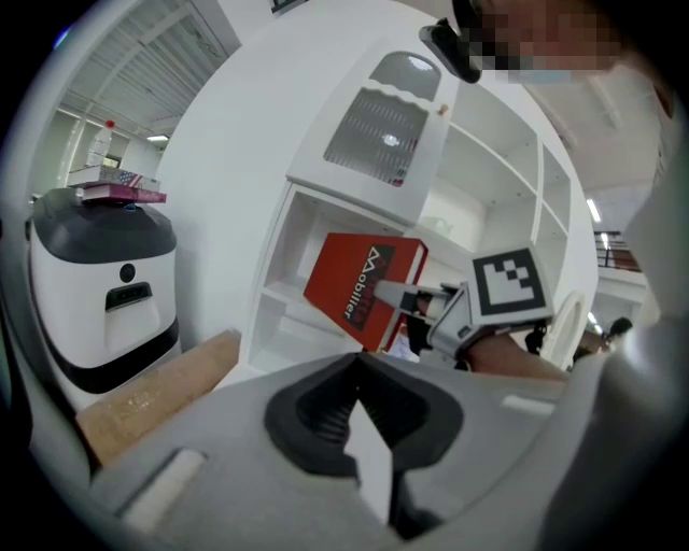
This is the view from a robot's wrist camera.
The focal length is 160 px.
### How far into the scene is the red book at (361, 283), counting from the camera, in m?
about 0.260 m

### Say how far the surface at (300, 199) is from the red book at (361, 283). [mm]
about 261 mm

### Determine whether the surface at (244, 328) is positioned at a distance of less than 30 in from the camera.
yes

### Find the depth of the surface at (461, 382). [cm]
about 5.9 cm

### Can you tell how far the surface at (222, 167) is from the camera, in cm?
about 51.9 cm

